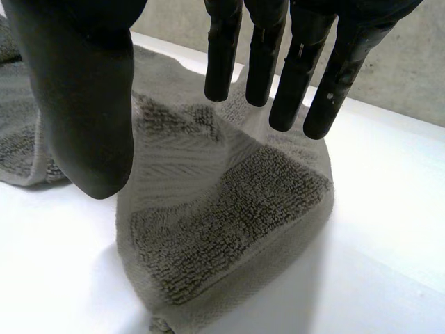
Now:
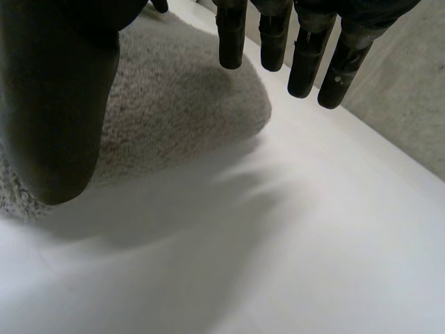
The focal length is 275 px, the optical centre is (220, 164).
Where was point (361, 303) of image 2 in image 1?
[334, 197]
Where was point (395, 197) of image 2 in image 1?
[335, 123]
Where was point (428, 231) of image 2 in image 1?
[366, 138]
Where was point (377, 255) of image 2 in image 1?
[334, 164]
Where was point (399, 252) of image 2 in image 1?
[349, 158]
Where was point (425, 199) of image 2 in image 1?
[358, 119]
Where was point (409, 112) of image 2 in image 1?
[323, 59]
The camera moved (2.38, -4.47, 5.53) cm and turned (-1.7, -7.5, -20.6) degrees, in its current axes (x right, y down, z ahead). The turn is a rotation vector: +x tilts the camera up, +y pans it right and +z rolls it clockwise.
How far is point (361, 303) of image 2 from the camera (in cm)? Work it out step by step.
Same point in image 1: (334, 197)
Lens distortion: small
With the camera's turn undone = (334, 197) rotated by (1.7, 7.5, 20.6) degrees = (358, 237)
Disparity in y = 237 - 303 = -66 px
Pixels from centre = 237 - 164 = 73 px
Depth = (focal length · move down - pixels from centre · move ahead) / disparity = (275 · (-4.47) - 73 · 5.53) / (-66) = (-1229.25 - 403.69) / (-66) = -1632.94 / (-66) = 24.7 cm
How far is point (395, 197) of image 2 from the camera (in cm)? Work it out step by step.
Same point in image 1: (335, 123)
Lens distortion: small
With the camera's turn undone = (335, 123) rotated by (1.7, 7.5, 20.6) degrees = (389, 165)
Disparity in y = 165 - 197 = -32 px
Pixels from centre = 165 - 164 = 1 px
Depth = (focal length · move down - pixels from centre · move ahead) / disparity = (275 · (-4.47) - 1 · 5.53) / (-32) = (-1229.25 - 5.53) / (-32) = -1234.78 / (-32) = 38.6 cm
